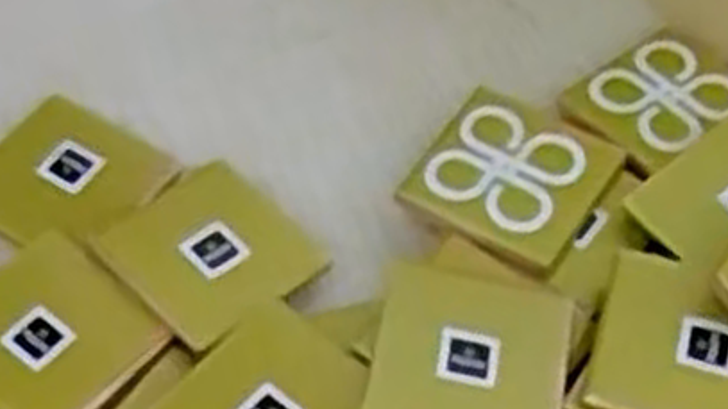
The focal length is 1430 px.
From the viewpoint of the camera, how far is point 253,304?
0.930 ft

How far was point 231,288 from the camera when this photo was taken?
28.6 centimetres

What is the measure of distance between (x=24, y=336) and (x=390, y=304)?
0.072 metres

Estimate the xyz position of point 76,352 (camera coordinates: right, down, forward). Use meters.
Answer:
(-0.056, 0.029, 0.278)

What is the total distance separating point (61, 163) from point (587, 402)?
12.3 centimetres

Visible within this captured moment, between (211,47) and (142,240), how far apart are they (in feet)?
0.210

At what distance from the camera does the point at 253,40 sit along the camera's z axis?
0.338m

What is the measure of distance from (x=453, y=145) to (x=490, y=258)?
0.094 ft

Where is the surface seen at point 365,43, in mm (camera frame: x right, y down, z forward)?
(0, -38, 342)

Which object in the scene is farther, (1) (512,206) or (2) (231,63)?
(2) (231,63)

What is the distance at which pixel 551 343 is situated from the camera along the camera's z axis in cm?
27.3

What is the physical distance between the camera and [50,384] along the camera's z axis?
274 millimetres

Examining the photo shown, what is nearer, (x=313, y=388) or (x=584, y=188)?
(x=313, y=388)

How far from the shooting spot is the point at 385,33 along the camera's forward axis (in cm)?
34.5

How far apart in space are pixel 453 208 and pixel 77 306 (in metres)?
0.079

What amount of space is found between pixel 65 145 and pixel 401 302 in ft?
0.274

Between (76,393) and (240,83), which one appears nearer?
(76,393)

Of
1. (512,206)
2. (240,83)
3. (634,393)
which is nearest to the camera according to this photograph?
(634,393)

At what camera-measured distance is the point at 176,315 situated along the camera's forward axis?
0.283 meters

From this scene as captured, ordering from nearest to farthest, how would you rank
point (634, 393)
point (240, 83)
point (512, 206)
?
point (634, 393)
point (512, 206)
point (240, 83)

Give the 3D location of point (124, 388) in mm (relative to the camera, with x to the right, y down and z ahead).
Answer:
(-47, 36, 277)

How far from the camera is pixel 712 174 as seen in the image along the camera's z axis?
11.77 inches

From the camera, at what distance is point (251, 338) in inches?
10.92
